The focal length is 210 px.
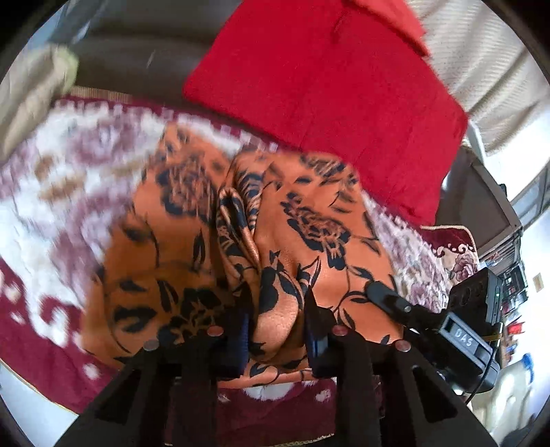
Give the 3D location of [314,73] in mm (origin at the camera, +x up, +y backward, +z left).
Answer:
(377, -372, -97)

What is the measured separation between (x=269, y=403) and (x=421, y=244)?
1.827 feet

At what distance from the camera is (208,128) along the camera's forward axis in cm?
29.0

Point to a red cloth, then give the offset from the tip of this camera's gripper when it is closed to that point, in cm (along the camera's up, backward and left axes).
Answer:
(327,79), offset (40.6, -25.3, -13.0)

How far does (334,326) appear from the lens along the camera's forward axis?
0.084 m

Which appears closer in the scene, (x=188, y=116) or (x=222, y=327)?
(x=222, y=327)

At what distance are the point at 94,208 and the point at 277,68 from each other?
43.4 centimetres

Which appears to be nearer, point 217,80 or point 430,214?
point 217,80

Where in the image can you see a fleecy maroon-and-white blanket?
(62, 179)

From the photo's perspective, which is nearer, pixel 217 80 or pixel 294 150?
pixel 217 80

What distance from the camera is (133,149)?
0.209 metres

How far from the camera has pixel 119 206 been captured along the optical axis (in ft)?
0.539

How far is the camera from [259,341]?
92mm

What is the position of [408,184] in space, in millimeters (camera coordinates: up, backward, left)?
(160, -534, -418)

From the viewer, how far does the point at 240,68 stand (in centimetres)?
32.8

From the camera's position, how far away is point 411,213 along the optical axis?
1.881 ft

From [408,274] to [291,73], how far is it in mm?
500

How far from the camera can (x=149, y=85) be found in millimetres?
288

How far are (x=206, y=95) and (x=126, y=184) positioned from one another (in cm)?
27.2
